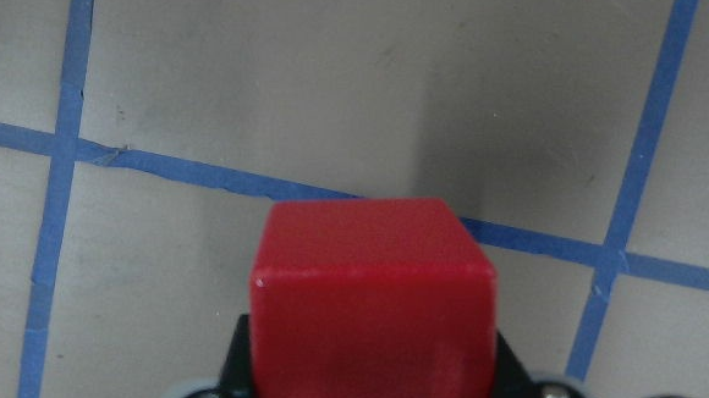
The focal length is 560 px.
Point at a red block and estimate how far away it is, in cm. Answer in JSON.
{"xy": [373, 291], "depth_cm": 12.6}
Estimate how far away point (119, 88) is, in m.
0.235
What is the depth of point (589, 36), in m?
0.232
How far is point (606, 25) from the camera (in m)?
0.231
